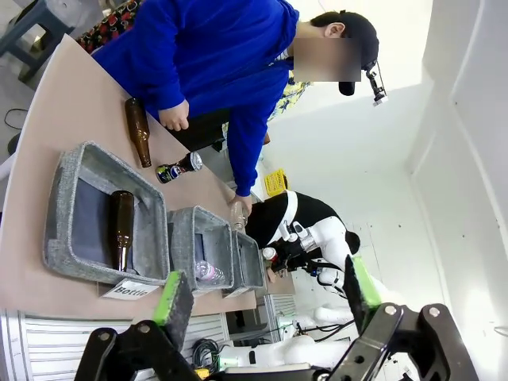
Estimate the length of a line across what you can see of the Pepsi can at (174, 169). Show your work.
Physical size: about 13.9 cm
Endpoints: (157, 177), (201, 158)
Size in the image = sqrt((201 - 157)^2 + (177 - 158)^2) = 48 px
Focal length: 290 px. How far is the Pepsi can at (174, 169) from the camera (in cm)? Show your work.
Distance from the camera = focal length * physical size / size in the image = 290 * 13.9 / 48 = 84.0 cm
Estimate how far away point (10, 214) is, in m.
0.32
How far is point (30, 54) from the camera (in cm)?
96.8
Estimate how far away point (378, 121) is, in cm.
257.3
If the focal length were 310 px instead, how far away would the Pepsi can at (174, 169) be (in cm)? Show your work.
Distance from the camera = focal length * physical size / size in the image = 310 * 13.9 / 48 = 89.8 cm
